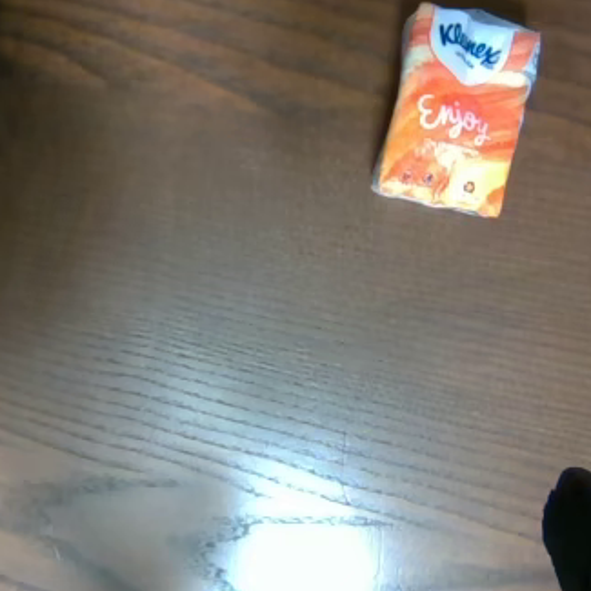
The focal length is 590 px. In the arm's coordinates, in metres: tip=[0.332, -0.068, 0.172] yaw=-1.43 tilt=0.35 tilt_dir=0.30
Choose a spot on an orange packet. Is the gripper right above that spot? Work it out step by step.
Orange packet: pixel (468, 51)
Where the gripper would land: (283, 319)
Offset right in the image ≈ 0.071 m
Offset up in the image ≈ 0.111 m
Image right, in the arm's axes = (cos(yaw), sin(yaw)) = (cos(-1.43), sin(-1.43)) = (0.140, -0.990)
Image up, in the arm's axes = (-sin(yaw), cos(yaw)) = (0.990, 0.140)
Move = offset right * image right + offset up * image up = 0.071 * (0.140, -0.990) + 0.111 * (0.990, 0.140) = (0.120, -0.055) m
New position = tip + move = (0.332, -0.068) + (0.120, -0.055) = (0.452, -0.123) m
Length of the move = sqrt(0.120^2 + (-0.055)^2) = 0.132 m
Lined up (within 0.02 m)? 0.132 >= 0.02, so no
